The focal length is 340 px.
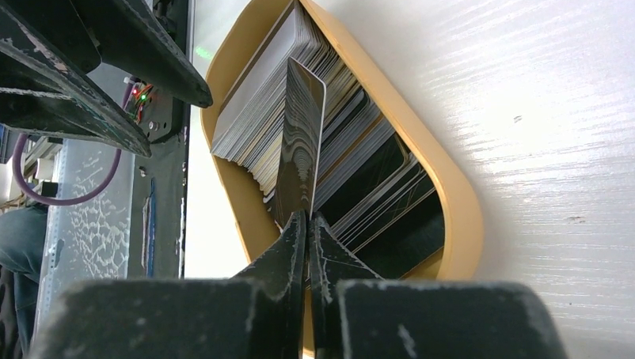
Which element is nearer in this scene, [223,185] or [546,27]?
[546,27]

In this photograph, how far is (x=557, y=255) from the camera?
0.407ft

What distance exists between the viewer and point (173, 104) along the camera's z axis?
0.331 meters

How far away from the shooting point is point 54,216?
0.639m

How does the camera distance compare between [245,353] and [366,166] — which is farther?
[366,166]

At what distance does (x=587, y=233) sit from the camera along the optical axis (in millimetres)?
119

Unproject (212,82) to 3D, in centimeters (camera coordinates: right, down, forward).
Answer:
(-6.9, -6.3, 22.2)

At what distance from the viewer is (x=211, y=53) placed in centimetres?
31.3

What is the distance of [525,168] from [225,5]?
283mm

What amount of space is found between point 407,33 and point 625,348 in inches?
6.05

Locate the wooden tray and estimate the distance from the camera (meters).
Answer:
[461, 217], 0.114 meters

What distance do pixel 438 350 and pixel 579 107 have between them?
133mm

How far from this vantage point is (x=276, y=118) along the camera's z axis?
182 mm

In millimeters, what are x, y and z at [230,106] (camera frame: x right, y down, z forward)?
(-52, -44, 206)

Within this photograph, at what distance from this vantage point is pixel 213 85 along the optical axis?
22.3 cm

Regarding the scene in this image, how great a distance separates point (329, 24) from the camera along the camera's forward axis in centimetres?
16.2

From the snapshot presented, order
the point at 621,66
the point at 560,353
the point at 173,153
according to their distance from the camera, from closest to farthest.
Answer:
the point at 560,353 → the point at 621,66 → the point at 173,153

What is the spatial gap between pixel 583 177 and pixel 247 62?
0.608 ft
